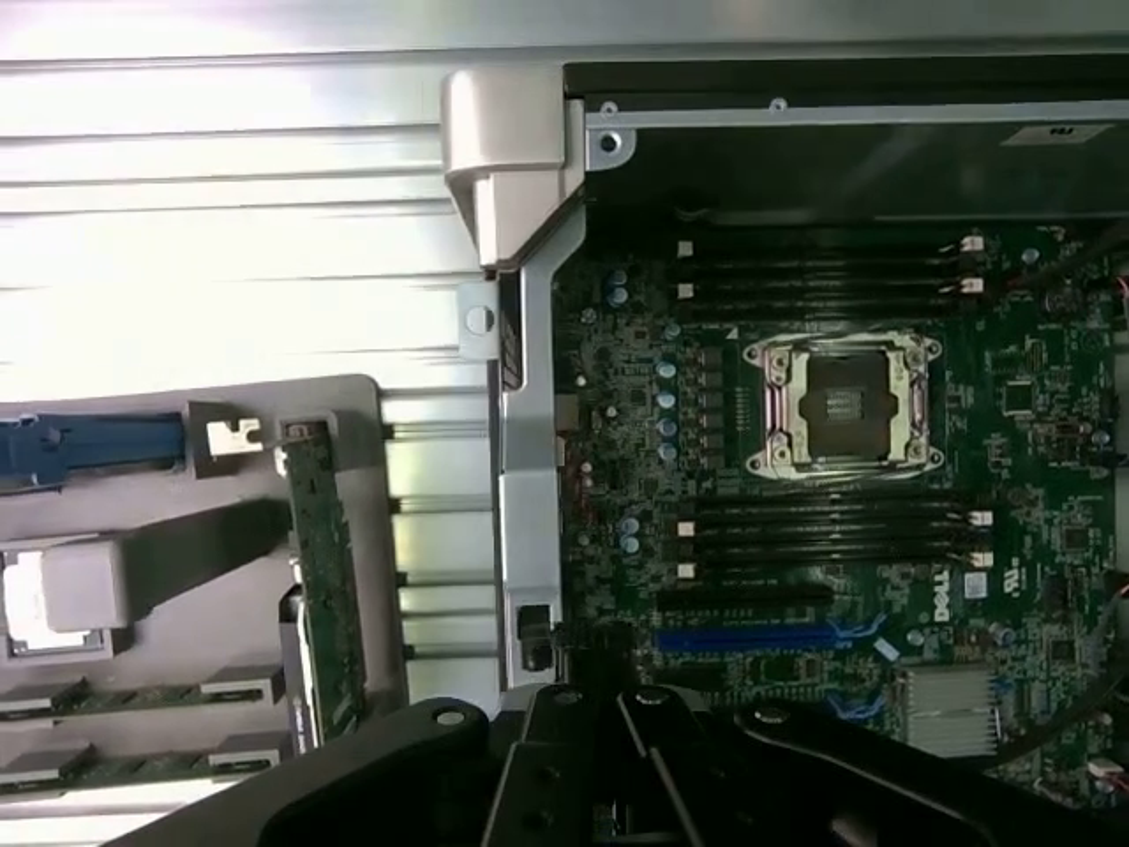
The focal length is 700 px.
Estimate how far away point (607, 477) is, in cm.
35.4
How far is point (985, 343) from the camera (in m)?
0.357
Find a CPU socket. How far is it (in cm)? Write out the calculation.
Position in the image: (844, 396)
Edges: (765, 407), (927, 404)
Size in pixels = √((927 - 765)² + (407 - 404)²) = 162 px
True size ≈ 8.4 cm
Distance = focal length · true size / size in pixels = 700 · 8.4 / 162 = 36.3 cm
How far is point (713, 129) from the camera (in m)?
0.212
